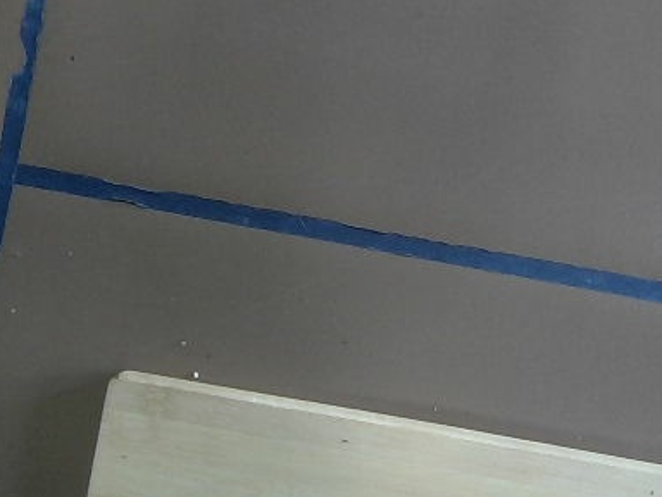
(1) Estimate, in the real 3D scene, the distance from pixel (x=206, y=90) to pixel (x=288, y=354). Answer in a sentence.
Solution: A string stretched from pixel (x=206, y=90) to pixel (x=288, y=354) would measure 13.1 cm.
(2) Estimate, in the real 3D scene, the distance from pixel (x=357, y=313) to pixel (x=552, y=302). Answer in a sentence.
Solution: A string stretched from pixel (x=357, y=313) to pixel (x=552, y=302) would measure 9.3 cm.
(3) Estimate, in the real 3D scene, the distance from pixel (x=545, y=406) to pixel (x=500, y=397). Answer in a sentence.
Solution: A string stretched from pixel (x=545, y=406) to pixel (x=500, y=397) would measure 2.2 cm.
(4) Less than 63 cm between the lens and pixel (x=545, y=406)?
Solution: Yes
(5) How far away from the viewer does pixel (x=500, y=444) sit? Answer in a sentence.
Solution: From where the picture was taken, pixel (x=500, y=444) is about 37.0 cm away.
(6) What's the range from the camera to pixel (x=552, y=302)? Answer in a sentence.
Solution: Pixel (x=552, y=302) appears at a camera distance of 37.7 cm.
